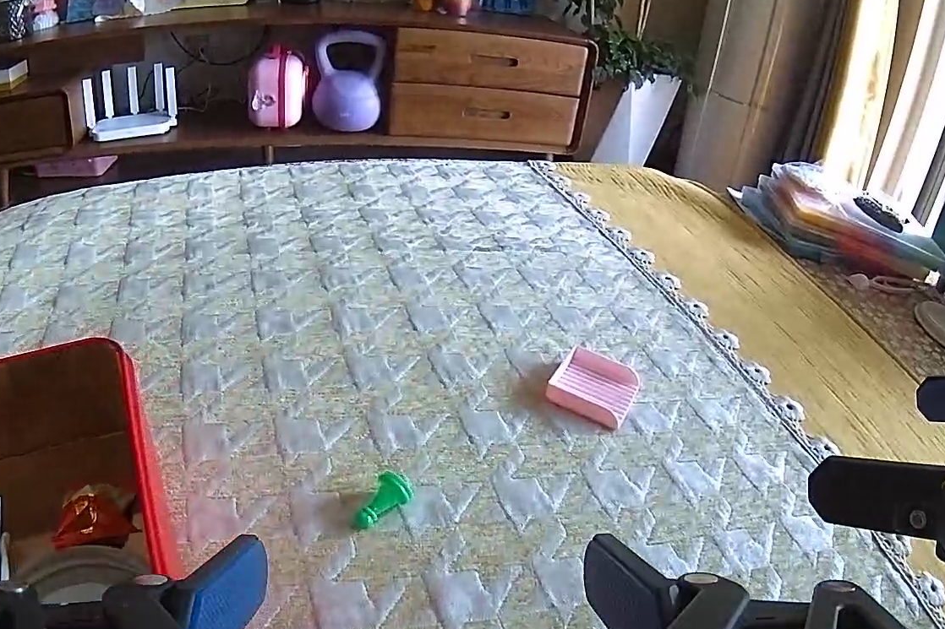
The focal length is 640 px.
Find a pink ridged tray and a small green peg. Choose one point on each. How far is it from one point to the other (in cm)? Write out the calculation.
Pink ridged tray: pixel (592, 387), depth ≈ 32.6 cm
Small green peg: pixel (382, 497), depth ≈ 25.1 cm
Gap across the image ≈ 11.4 cm
Depth gap = 32.6 − 25.1 = 7.5 cm
Straight-line distance = √(gap across the image² + depth gap²) = √(11.4² + 7.5²) = 13.6 cm
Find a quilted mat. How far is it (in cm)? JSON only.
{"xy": [350, 304], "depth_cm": 36.7}
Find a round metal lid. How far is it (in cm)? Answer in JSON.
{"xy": [82, 578], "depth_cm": 18.0}
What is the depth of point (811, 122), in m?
1.37
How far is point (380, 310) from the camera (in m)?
0.37
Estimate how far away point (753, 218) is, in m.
0.57
